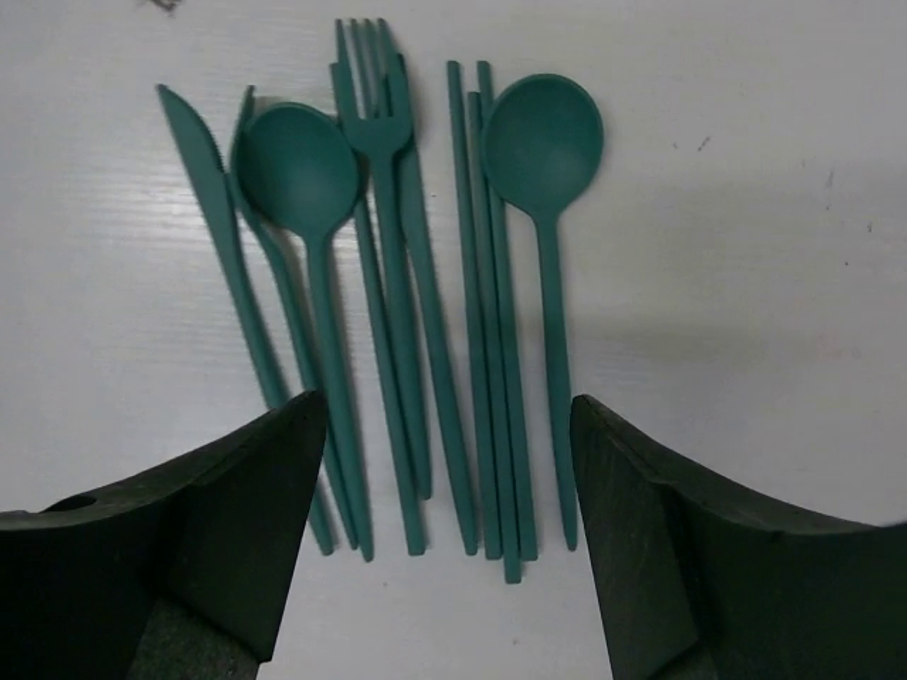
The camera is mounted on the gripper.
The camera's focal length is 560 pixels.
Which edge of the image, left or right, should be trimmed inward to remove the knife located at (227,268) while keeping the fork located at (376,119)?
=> left
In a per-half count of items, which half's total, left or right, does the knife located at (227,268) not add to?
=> right
